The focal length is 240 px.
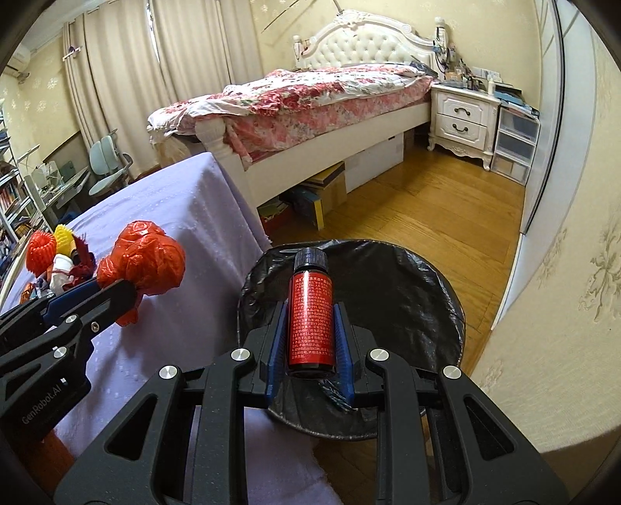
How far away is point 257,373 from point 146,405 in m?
0.04

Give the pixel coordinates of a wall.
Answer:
[563, 272]

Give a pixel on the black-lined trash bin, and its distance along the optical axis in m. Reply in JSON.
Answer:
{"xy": [408, 295], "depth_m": 0.305}

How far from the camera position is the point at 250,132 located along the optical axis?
2.249 ft

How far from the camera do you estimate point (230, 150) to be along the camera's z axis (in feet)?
2.16

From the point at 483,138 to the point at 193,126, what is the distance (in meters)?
1.75

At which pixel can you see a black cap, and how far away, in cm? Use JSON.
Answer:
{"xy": [311, 260], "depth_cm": 13.1}

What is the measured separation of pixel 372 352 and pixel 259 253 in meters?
0.41

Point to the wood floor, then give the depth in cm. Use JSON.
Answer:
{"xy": [427, 210], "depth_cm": 111.6}

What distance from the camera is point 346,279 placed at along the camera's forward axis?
0.35 metres

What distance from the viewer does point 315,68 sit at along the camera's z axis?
7.328ft

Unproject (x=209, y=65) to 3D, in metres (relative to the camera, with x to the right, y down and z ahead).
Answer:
(-1.263, -2.309, 2.103)

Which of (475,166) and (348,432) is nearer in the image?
(348,432)

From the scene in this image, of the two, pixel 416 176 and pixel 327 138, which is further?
pixel 416 176

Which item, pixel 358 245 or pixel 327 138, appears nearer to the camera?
pixel 358 245

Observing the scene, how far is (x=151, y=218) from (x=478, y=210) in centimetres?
138.3

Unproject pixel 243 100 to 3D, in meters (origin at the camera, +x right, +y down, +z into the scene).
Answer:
(-0.219, -0.487, 0.645)

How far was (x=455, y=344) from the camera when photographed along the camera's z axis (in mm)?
211

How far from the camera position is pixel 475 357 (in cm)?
57.2

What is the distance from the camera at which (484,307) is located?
27.10 inches

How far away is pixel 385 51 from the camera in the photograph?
156.7cm
